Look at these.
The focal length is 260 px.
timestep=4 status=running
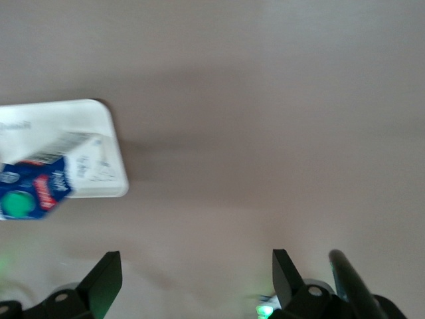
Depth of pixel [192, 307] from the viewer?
73.1 centimeters
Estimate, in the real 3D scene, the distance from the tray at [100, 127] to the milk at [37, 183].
17.8 centimeters
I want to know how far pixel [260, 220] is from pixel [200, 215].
13.7 centimeters
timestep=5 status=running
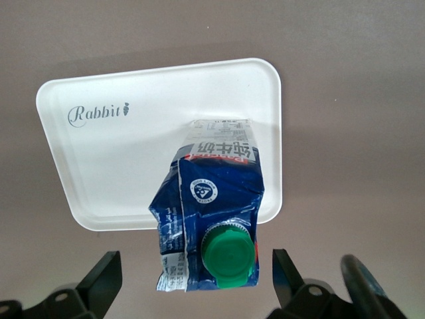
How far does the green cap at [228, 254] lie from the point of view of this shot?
14.2 centimeters
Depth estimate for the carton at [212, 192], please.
15.2 centimeters
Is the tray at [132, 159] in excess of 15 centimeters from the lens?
yes
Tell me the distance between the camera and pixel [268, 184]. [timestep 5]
34.5 centimeters
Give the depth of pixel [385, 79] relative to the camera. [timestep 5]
29.5 centimeters
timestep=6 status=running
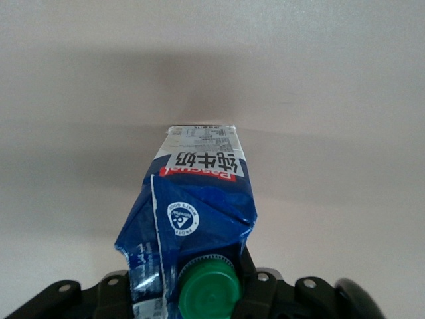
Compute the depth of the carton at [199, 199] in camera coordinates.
13.1 centimeters
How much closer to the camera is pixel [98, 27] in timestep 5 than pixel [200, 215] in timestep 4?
29.1 centimeters
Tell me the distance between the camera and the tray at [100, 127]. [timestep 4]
51.9 centimeters
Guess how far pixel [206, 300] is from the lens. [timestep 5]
43.6 centimeters
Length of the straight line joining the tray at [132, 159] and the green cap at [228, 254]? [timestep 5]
24.4 centimeters
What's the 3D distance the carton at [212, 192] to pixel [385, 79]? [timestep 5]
27.0 centimeters
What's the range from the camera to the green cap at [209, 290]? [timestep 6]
11.6 centimeters
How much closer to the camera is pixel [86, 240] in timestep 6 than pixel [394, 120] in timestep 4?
8.6 centimeters
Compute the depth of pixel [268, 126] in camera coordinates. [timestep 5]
31.8 centimeters
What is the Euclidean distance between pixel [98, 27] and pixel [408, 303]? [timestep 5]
59.6 centimeters
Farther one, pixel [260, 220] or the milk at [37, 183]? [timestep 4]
pixel [260, 220]
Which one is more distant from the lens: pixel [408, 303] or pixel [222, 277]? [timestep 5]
pixel [408, 303]
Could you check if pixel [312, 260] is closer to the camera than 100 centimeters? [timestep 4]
yes
